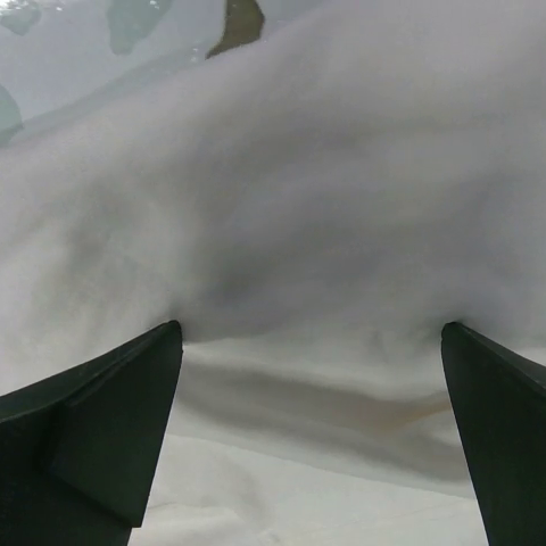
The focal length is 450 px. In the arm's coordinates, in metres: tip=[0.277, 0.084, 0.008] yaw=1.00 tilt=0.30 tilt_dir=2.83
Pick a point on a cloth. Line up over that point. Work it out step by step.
Cloth: pixel (387, 171)
Going straight down, the gripper lands at: (310, 327)
Error right in the picture ≈ 0.021 m
Error up in the picture ≈ 0.056 m
Picture right, in the arm's axes = (cos(yaw), sin(yaw)) = (cos(1.00), sin(1.00)) = (0.540, 0.841)
Picture up, in the arm's axes = (-sin(yaw), cos(yaw)) = (-0.841, 0.540)
Move = error right × picture right + error up × picture up = 0.021 × (0.540, 0.841) + 0.056 × (-0.841, 0.540) = (-0.036, 0.048) m
Target = tip + move = (0.277, 0.084) + (-0.036, 0.048) = (0.241, 0.132) m
Length of the move = √((-0.036)² + 0.048²) = 0.060 m
Lined up before moving (within 0.02 m)? 0.060 ≥ 0.02, so no
